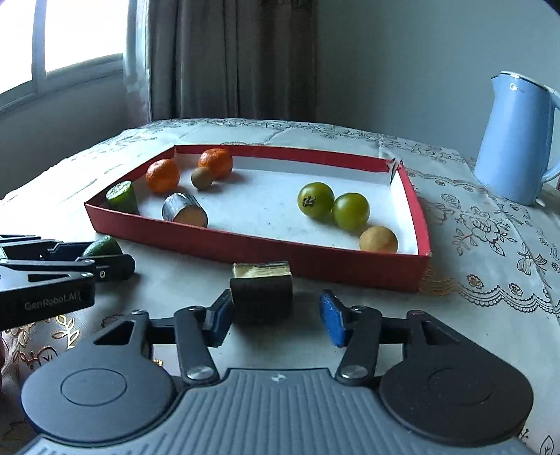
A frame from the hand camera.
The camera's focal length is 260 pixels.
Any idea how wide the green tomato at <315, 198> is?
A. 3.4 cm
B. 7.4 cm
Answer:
A
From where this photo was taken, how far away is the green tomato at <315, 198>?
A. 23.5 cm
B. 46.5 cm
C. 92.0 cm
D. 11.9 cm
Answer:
A
